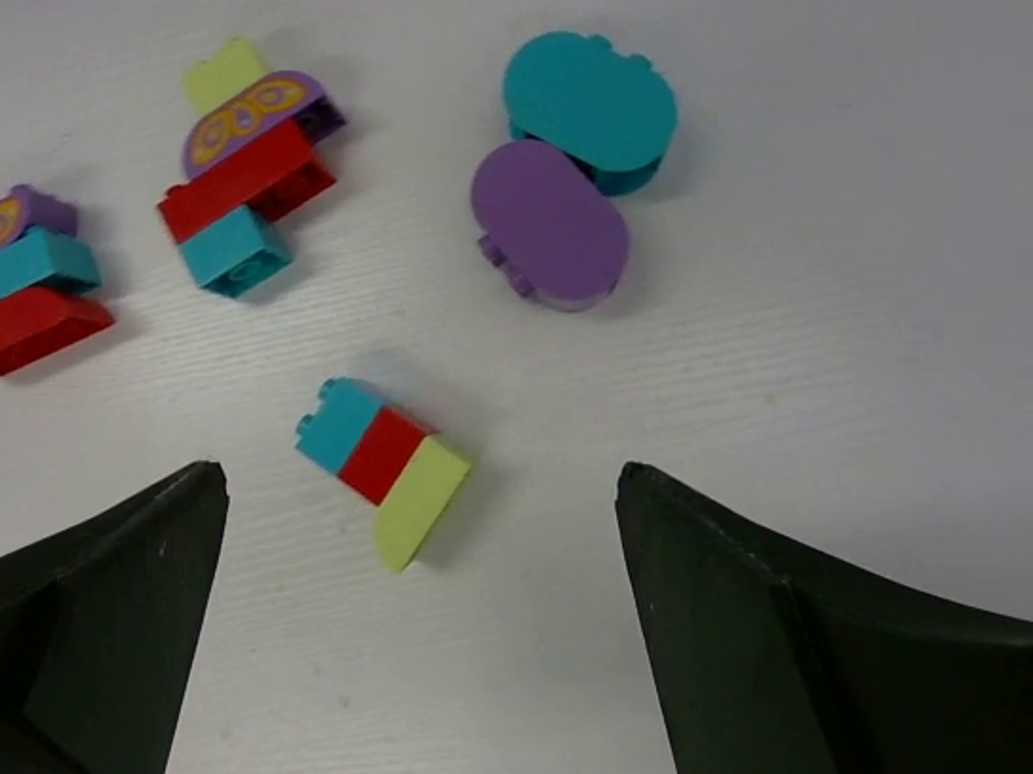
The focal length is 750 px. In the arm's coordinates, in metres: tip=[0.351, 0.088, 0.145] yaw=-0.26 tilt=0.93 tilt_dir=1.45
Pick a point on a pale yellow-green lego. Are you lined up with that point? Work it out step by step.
Pale yellow-green lego: pixel (434, 472)
Where the gripper would land, going straight down: (492, 453)
Gap right in the image ≈ -0.017 m
Gap up in the image ≈ -0.006 m
Image right, in the arm's axes = (cos(yaw), sin(yaw)) = (cos(-0.26), sin(-0.26)) = (0.966, -0.257)
Image up, in the arm's axes = (-sin(yaw), cos(yaw)) = (0.257, 0.966)
Move = gap right * image right + gap up * image up = -0.017 * (0.966, -0.257) + (-0.006) * (0.257, 0.966) = (-0.018, -0.001) m
Target = tip + move = (0.351, 0.088) + (-0.018, -0.001) = (0.333, 0.087) m
Length of the move = sqrt((-0.018)^2 + (-0.001)^2) = 0.018 m
Lined up (within 0.02 m)? 0.018 < 0.02, so yes
